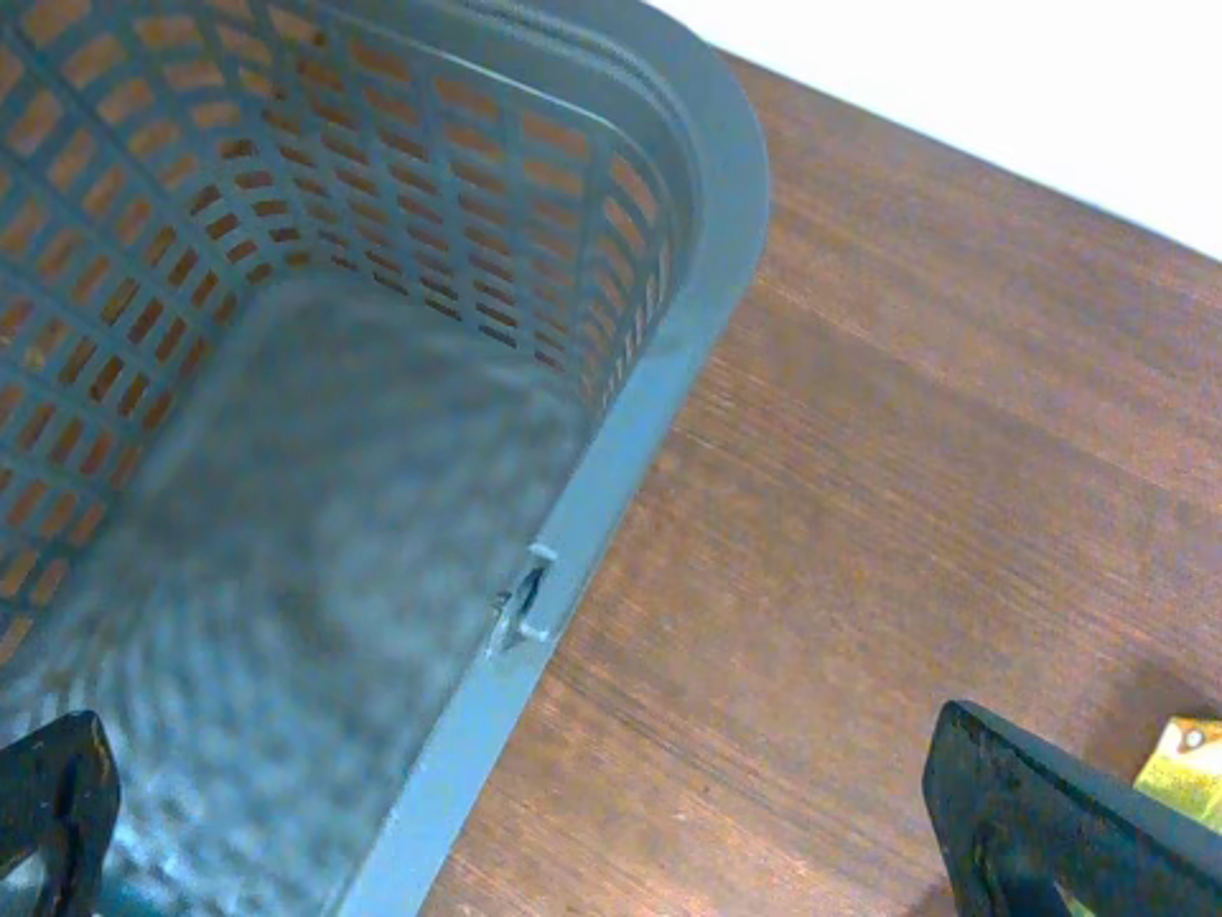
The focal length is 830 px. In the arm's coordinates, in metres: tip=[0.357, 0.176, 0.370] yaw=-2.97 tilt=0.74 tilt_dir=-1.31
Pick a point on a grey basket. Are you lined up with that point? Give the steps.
Grey basket: pixel (227, 291)
Going straight down, the gripper lands at: (578, 708)
Error right in the picture ≈ -0.202 m
Error up in the picture ≈ 0.231 m
Picture right, in the arm's axes = (cos(yaw), sin(yaw)) = (cos(-2.97), sin(-2.97)) = (-0.985, -0.171)
Picture up, in the arm's axes = (-sin(yaw), cos(yaw)) = (0.171, -0.985)
Move = error right × picture right + error up × picture up = -0.202 × (-0.985, -0.171) + 0.231 × (0.171, -0.985) = (0.238, -0.193) m
Goal = tip + move = (0.357, 0.176) + (0.238, -0.193) = (0.595, -0.017) m
Length of the move = √(0.238² + (-0.193)²) = 0.306 m
Lined up (within 0.02 m)? 0.306 ≥ 0.02, so no
